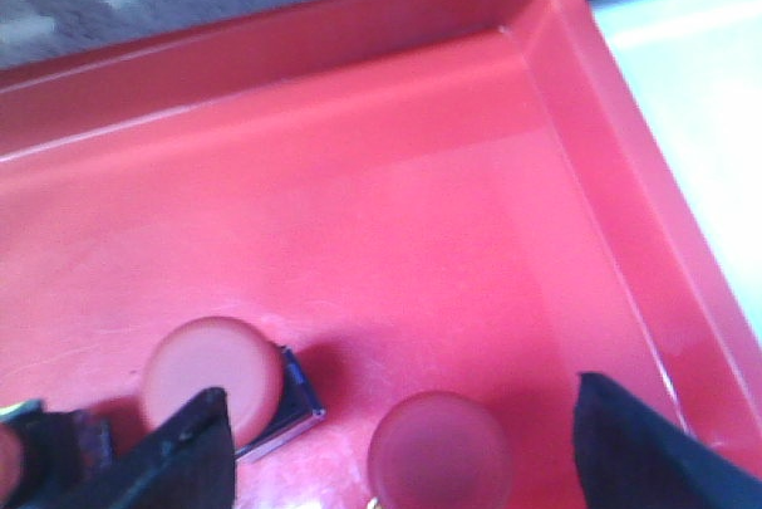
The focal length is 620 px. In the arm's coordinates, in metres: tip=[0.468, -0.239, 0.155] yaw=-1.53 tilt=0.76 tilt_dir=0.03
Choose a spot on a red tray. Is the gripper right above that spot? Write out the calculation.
Red tray: pixel (408, 176)
Spot straight below the gripper: (411, 455)
Gap right in the picture ≈ 0.001 m
Gap up in the picture ≈ 0.122 m
Picture right, in the arm's axes = (cos(yaw), sin(yaw)) = (cos(-1.53), sin(-1.53)) = (0.041, -0.999)
Picture up, in the arm's axes = (-sin(yaw), cos(yaw)) = (0.999, 0.041)
Move = gap right · picture right + gap up · picture up = 0.001 · (0.041, -0.999) + 0.122 · (0.999, 0.041) = (0.122, 0.004) m
Goal = tip + move = (0.468, -0.239) + (0.122, 0.004) = (0.590, -0.235) m
Length of the move = √(0.122² + 0.004²) = 0.122 m
Lined up (within 0.02 m)? 0.122 ≥ 0.02, so no
